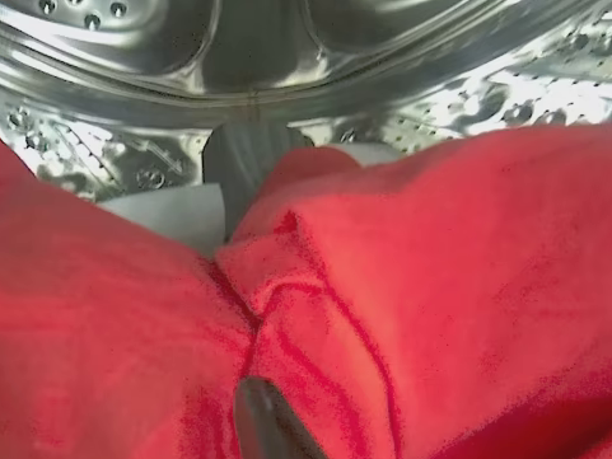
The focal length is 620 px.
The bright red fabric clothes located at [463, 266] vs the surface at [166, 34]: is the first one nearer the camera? Yes.
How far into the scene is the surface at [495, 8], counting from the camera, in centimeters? ~37.4 cm.
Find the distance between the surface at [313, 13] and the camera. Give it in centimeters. ~36.9 cm.
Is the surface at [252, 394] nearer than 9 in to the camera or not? Yes.
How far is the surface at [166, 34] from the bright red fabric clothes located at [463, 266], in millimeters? ~286 mm.
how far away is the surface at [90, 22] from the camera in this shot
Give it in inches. ~14.1 in.
